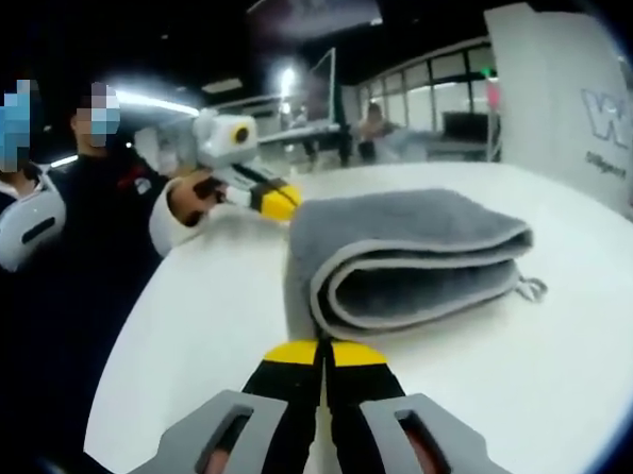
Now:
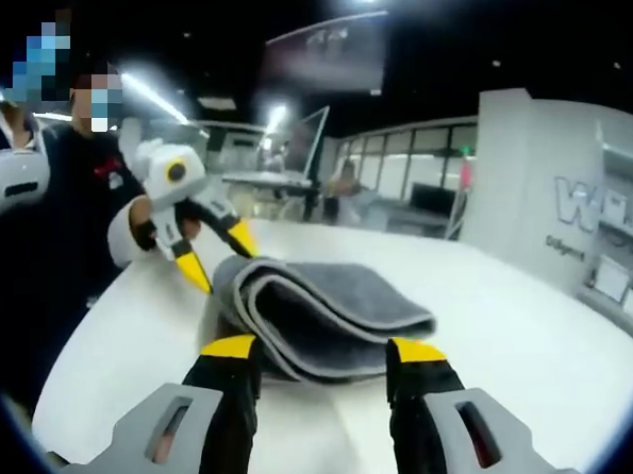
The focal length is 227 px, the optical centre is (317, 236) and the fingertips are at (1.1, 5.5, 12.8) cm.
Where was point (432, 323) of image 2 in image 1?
[529, 235]
